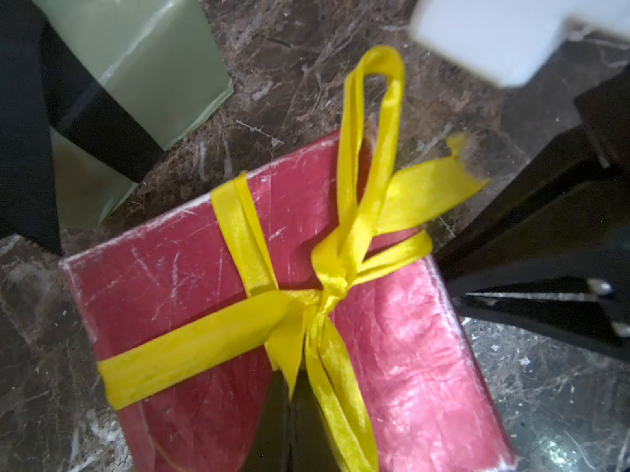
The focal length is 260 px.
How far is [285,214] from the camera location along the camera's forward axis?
0.094 meters

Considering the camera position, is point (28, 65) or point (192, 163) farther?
point (192, 163)

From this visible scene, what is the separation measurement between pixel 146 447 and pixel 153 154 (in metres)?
0.134

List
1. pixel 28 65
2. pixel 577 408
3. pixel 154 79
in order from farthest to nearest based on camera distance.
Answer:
pixel 577 408 > pixel 154 79 > pixel 28 65

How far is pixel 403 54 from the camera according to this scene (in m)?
0.178

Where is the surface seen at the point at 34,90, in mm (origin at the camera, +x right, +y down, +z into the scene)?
(-102, -50, 86)

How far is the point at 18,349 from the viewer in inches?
6.11

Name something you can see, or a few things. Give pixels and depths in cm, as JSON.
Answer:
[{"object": "yellow ribbon bow", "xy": [330, 286], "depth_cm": 8.9}]

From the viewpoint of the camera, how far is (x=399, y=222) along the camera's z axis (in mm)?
97

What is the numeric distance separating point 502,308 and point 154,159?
192 mm

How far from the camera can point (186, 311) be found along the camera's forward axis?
0.091 meters

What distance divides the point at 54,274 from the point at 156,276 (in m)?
0.134

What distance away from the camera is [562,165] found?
99 millimetres

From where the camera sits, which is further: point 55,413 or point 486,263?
point 55,413

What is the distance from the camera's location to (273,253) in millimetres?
94

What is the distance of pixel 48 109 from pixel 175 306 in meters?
0.088

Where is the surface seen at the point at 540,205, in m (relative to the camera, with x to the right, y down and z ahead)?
(0.082, -0.010, 0.107)

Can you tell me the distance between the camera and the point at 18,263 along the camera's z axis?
156mm
